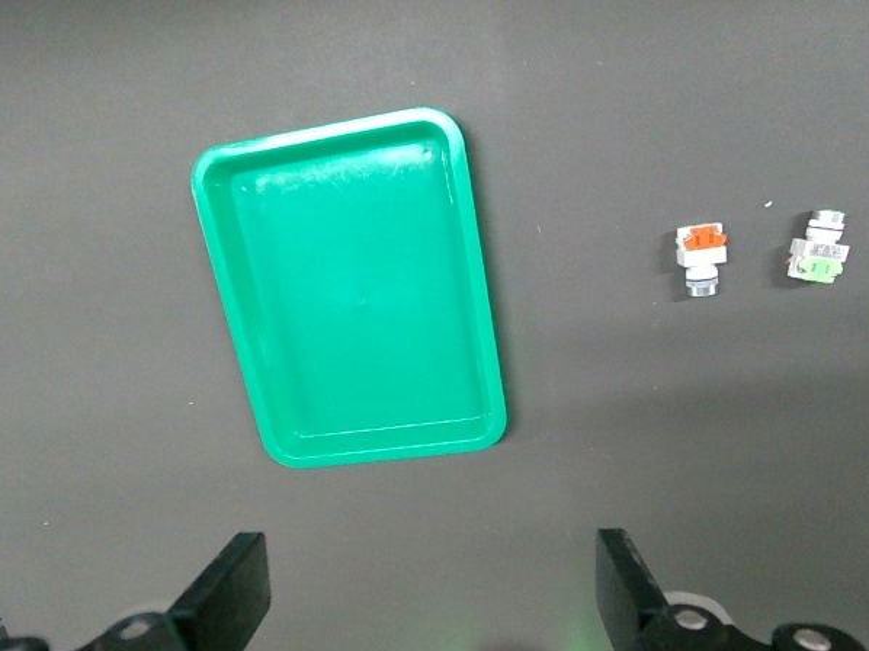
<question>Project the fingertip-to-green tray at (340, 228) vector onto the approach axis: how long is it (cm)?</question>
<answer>Still 40.4 centimetres.</answer>
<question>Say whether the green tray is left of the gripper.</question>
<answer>Yes</answer>
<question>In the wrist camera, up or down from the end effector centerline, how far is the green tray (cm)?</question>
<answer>Target offset 15.1 centimetres up.</answer>
